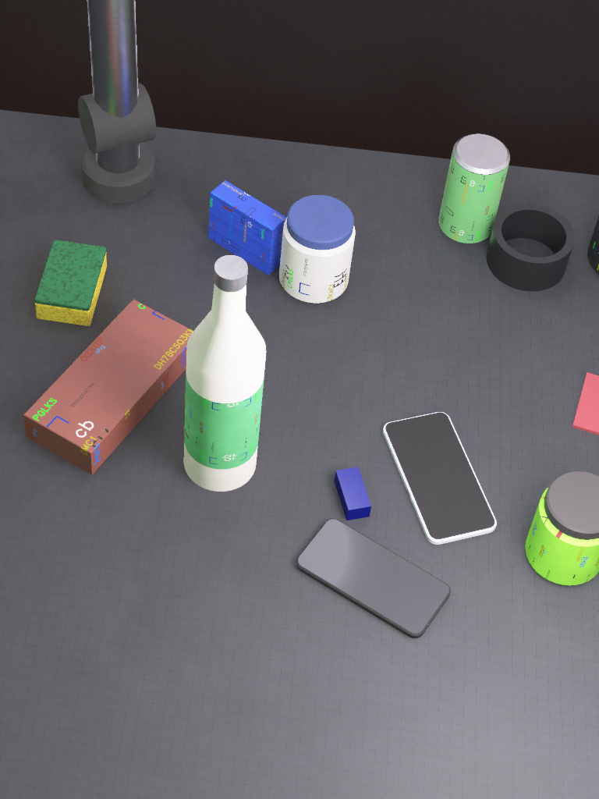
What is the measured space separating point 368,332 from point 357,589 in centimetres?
34.1

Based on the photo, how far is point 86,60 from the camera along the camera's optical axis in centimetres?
214.6

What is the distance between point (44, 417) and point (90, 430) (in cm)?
5.0

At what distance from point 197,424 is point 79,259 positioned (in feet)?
1.044

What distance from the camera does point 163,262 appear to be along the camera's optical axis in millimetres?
1798

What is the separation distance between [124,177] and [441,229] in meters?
0.381

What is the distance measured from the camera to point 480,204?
1.795 meters

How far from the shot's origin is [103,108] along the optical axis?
175.9cm

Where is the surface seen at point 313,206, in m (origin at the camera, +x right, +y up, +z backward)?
(0.015, 0.214, -1.726)

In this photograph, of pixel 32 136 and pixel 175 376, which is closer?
pixel 175 376

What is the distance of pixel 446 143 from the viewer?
2213mm

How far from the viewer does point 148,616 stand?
4.963 feet

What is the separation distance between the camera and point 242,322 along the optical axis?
4.724ft

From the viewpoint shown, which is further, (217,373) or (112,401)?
(112,401)

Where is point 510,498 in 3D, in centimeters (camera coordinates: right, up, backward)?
(22.1, -10.4, -163.0)

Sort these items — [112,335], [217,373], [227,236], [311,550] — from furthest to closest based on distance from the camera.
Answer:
[227,236], [112,335], [311,550], [217,373]

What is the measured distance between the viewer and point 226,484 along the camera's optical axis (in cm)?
160.0
